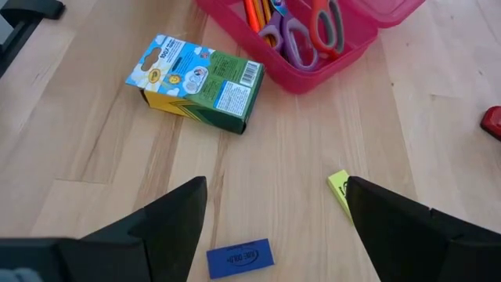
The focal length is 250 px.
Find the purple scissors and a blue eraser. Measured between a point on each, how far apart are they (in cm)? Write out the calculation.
Purple scissors: pixel (284, 23), depth ~ 29.8 cm
Blue eraser: pixel (233, 259), depth ~ 19.4 cm
Offset across the image ~ 23.5 cm
Depth offset = 29.8 - 19.4 = 10.4 cm
Straight-line distance = sqrt(offset across the image**2 + depth offset**2) = sqrt(23.5**2 + 10.4**2) = 25.7 cm
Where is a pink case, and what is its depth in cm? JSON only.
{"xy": [369, 15], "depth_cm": 29.8}
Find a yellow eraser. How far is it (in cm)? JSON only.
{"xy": [338, 179], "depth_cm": 23.4}
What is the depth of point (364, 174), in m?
0.247
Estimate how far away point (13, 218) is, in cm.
19.5
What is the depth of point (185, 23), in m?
0.312
